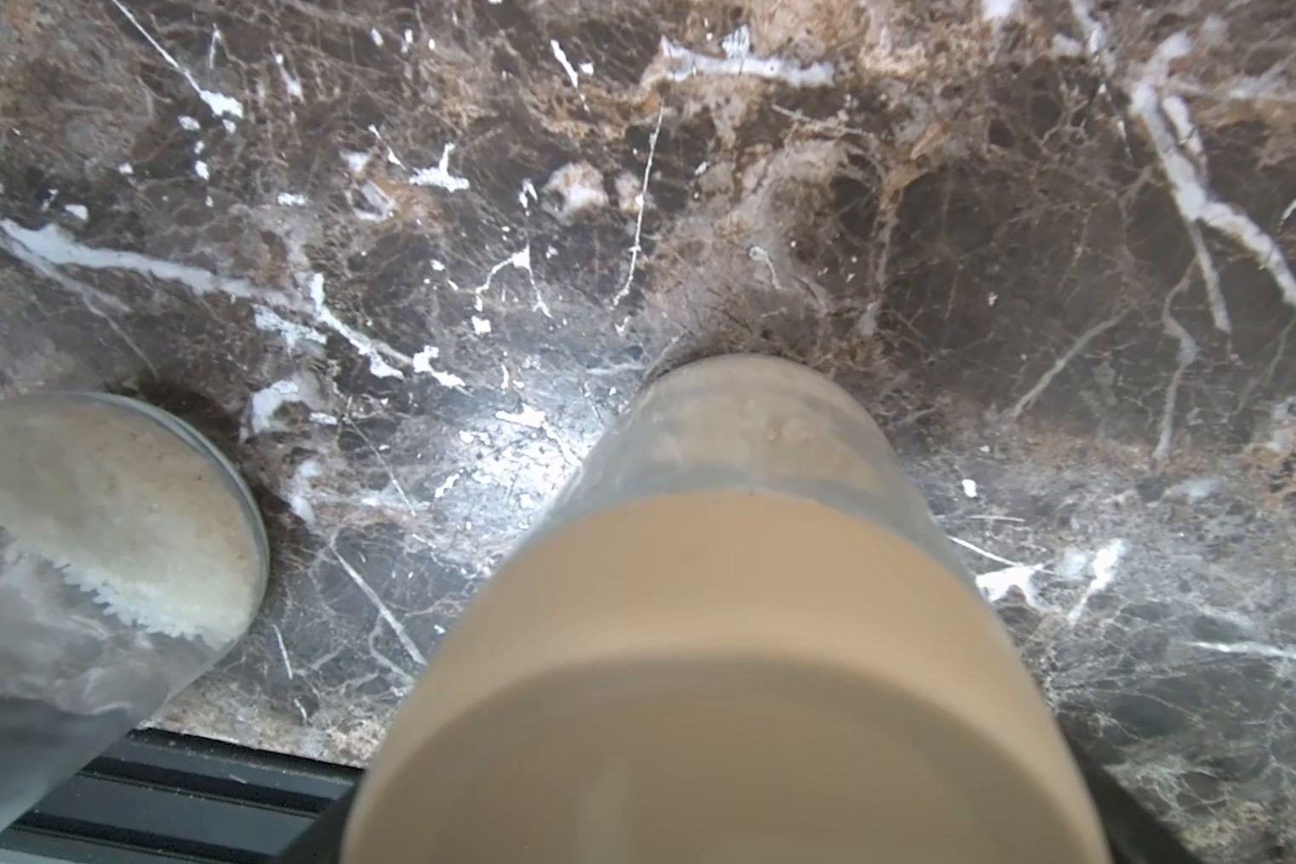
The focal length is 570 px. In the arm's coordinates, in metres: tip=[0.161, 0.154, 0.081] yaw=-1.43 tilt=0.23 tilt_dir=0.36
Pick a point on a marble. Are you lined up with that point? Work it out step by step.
Marble: pixel (357, 176)
Going straight down, the gripper lands at: (749, 525)
Error right in the picture ≈ -0.102 m
Error up in the picture ≈ 0.090 m
Picture right, in the arm's axes = (cos(yaw), sin(yaw)) = (cos(-1.43), sin(-1.43)) = (0.140, -0.990)
Picture up, in the arm's axes = (-sin(yaw), cos(yaw)) = (0.990, 0.140)
Move = error right × picture right + error up × picture up = -0.102 × (0.140, -0.990) + 0.090 × (0.990, 0.140) = (0.075, 0.114) m
Target = tip + move = (0.161, 0.154) + (0.075, 0.114) = (0.236, 0.268) m
Length of the move = √(0.075² + 0.114²) = 0.136 m
Lined up (within 0.02 m)? 0.136 ≥ 0.02, so no
